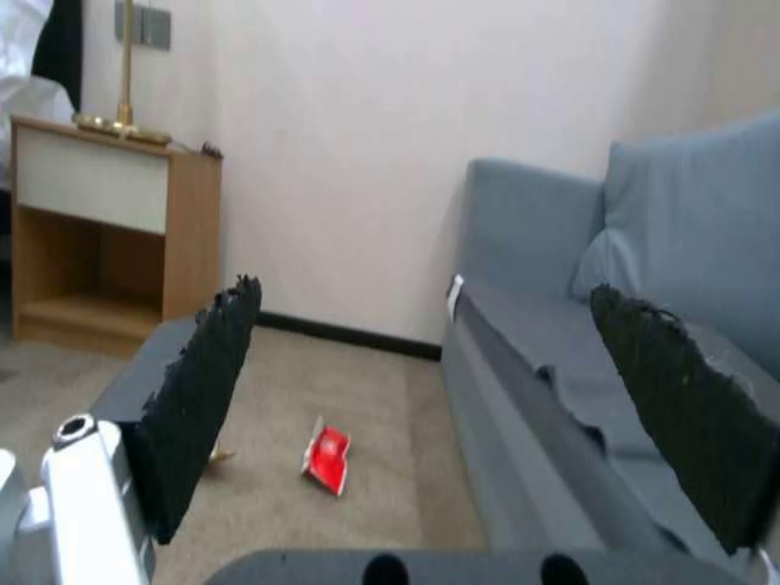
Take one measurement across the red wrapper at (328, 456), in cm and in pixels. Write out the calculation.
True size ~ 9.6 cm
Edge pixels: (307, 448), (347, 464)
Apparent size = sqrt((347 - 307)**2 + (464 - 448)**2) = 43 px
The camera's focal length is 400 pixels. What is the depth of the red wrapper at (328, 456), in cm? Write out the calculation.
Distance from the camera = focal length * true size / apparent size = 400 * 9.6 / 43 = 89.3 cm
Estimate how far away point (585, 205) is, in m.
1.26
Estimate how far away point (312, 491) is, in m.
0.79
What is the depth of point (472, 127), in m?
1.39
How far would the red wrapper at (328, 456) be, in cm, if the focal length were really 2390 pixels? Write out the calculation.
Distance from the camera = focal length * true size / apparent size = 2390 * 9.6 / 43 = 533.6 cm
